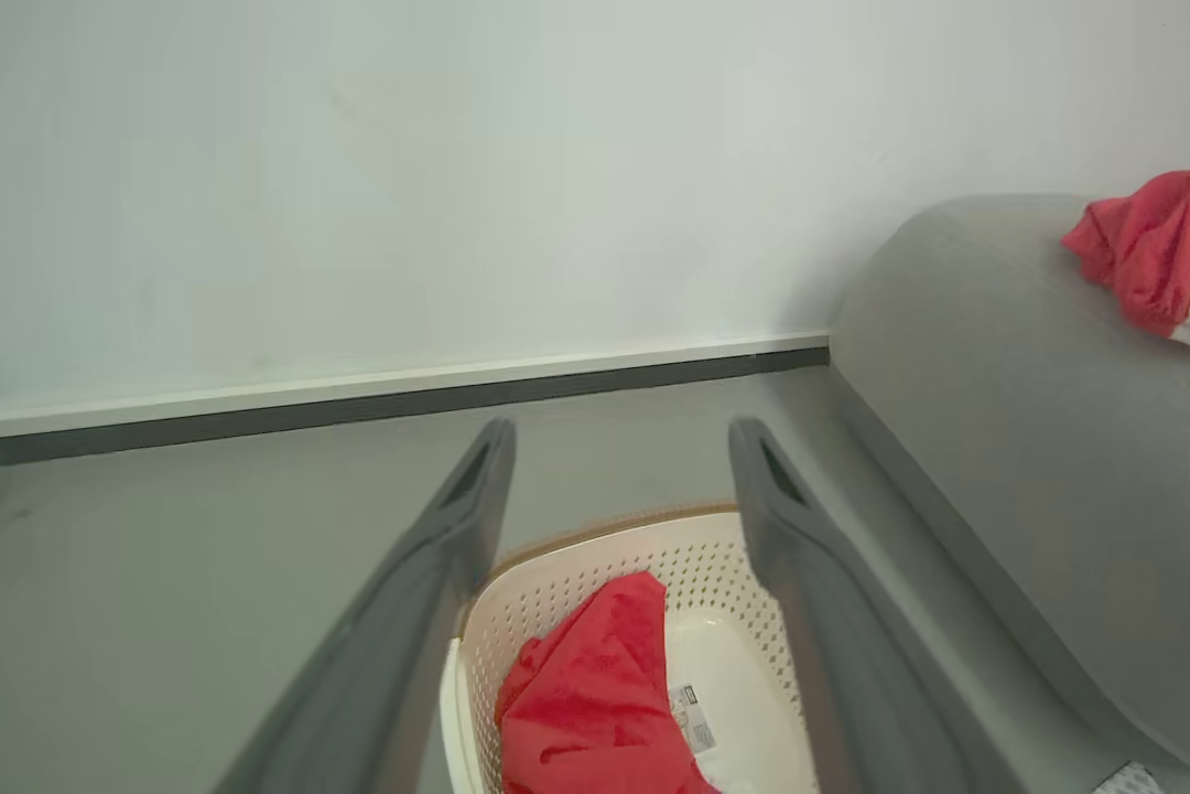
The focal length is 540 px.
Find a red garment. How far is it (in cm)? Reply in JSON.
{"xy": [593, 737], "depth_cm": 37.6}
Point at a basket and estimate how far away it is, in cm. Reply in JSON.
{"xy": [681, 544], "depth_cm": 45.9}
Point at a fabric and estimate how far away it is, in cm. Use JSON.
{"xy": [1102, 467], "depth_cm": 40.5}
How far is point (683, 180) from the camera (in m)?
0.577
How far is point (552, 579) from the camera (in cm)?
42.4
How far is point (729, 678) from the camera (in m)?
0.479
